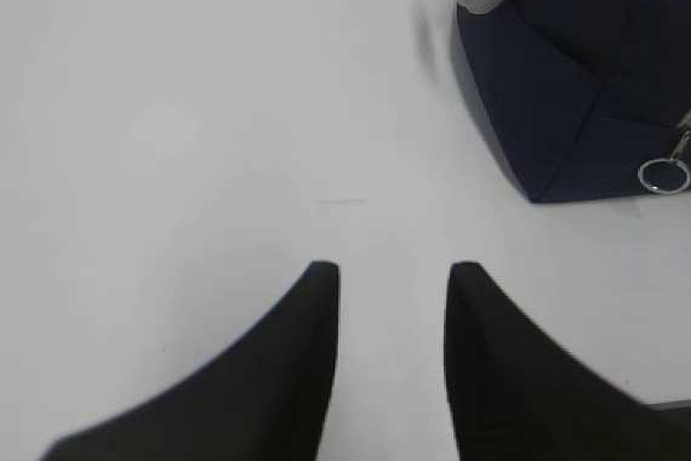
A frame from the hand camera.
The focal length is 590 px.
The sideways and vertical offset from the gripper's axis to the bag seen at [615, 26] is 11.3 centimetres right and 3.5 centimetres up.
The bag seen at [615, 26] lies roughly 24.7 centimetres from the fingertips.
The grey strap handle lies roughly 30.4 centimetres from the fingertips.
